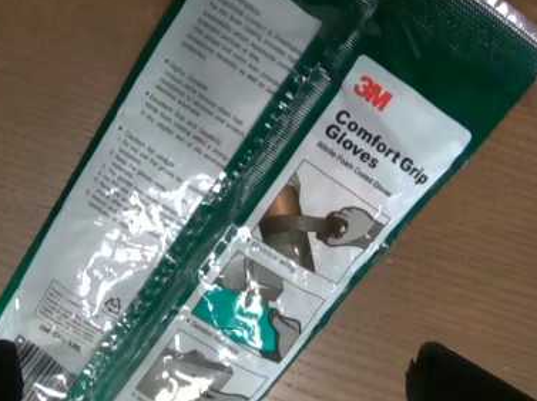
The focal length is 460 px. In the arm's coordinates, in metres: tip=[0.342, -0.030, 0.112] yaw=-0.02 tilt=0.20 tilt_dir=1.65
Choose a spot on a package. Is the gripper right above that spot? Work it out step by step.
Package: at (336, 68)
Going straight down, the gripper lands at: (214, 212)
Gap right in the image ~ 0.050 m
Gap up in the image ~ 0.063 m
Image right, in the arm's axes = (cos(yaw), sin(yaw)) = (cos(-0.02), sin(-0.02)) = (1.000, -0.020)
Image up, in the arm's axes = (-sin(yaw), cos(yaw)) = (0.020, 1.000)
Move = gap right * image right + gap up * image up = 0.050 * (1.000, -0.020) + 0.063 * (0.020, 1.000) = (0.051, 0.062) m
Goal = tip + move = (0.342, -0.030) + (0.051, 0.062) = (0.393, 0.032) m
Distance to move = sqrt(0.051**2 + 0.062**2) = 0.080 m
Lined up (within 0.02 m)? 0.080 >= 0.02, so no
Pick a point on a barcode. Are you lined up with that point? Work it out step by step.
Barcode: at (47, 378)
Going straight down, the gripper lands at: (214, 212)
Gap right in the image ~ -0.086 m
Gap up in the image ~ -0.094 m
Image right, in the arm's axes = (cos(yaw), sin(yaw)) = (cos(-0.02), sin(-0.02)) = (1.000, -0.020)
Image up, in the arm's axes = (-sin(yaw), cos(yaw)) = (0.020, 1.000)
Move = gap right * image right + gap up * image up = -0.086 * (1.000, -0.020) + (-0.094) * (0.020, 1.000) = (-0.088, -0.092) m
Goal = tip + move = (0.342, -0.030) + (-0.088, -0.092) = (0.254, -0.122) m
Distance to move = sqrt((-0.088)**2 + (-0.092)**2) = 0.127 m
Lined up (within 0.02 m)? 0.127 >= 0.02, so no
